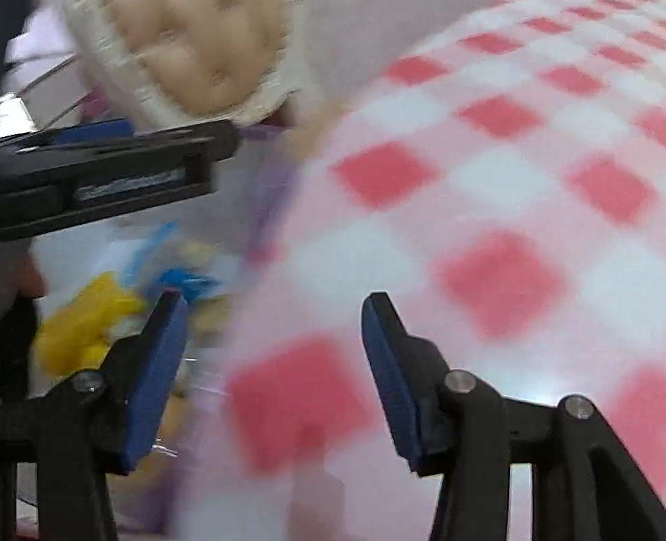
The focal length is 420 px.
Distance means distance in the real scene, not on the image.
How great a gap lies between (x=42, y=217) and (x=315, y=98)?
33.53 inches

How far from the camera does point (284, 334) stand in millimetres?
189

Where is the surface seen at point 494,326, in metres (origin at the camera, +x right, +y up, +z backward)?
(0.072, -0.027, -0.176)

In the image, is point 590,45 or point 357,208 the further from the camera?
point 590,45

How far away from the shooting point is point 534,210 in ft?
0.706

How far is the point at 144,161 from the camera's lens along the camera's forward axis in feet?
0.391

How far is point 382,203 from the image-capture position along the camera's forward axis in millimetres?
237

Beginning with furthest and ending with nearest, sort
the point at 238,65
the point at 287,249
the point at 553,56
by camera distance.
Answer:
the point at 238,65 → the point at 553,56 → the point at 287,249

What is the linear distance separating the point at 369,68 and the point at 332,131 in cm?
102.7

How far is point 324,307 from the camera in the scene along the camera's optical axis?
0.644 feet

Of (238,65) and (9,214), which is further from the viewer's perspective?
(238,65)

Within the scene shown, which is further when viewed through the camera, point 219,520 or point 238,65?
point 238,65

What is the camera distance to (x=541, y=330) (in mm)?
170

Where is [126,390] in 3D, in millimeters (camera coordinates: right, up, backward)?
(-41, -27, -77)

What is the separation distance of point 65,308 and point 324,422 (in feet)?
0.928

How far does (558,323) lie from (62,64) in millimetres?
2429

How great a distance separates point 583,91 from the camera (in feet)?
0.945

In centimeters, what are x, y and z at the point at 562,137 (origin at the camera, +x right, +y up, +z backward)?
(16.5, 8.4, -25.3)

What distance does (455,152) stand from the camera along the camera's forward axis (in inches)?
10.13

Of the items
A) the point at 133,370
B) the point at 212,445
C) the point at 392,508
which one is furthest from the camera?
the point at 212,445

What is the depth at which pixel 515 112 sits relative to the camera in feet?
0.918

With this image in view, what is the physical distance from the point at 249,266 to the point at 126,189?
0.109 meters

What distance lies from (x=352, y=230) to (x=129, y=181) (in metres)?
0.131
